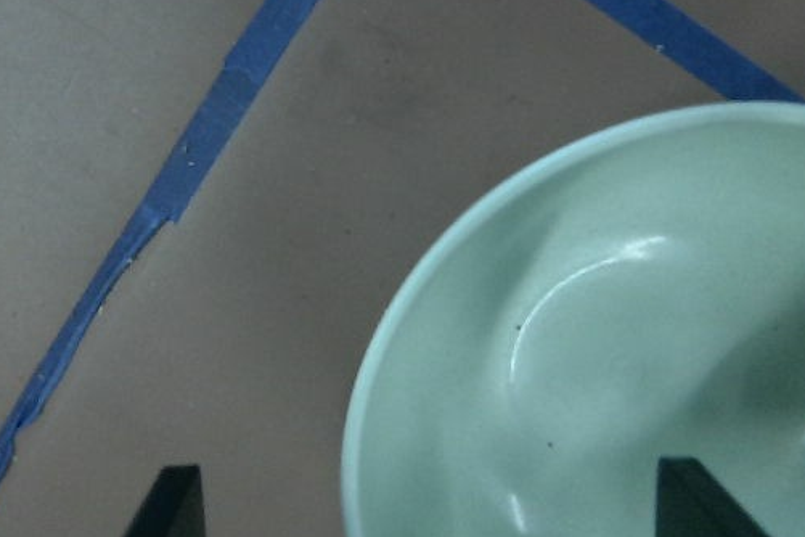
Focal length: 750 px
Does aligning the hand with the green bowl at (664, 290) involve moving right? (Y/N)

Y

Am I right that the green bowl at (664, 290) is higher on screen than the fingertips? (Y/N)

Y.

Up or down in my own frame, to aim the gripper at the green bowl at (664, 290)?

Move up.

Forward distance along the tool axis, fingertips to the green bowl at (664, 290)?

Still 2.3 cm.

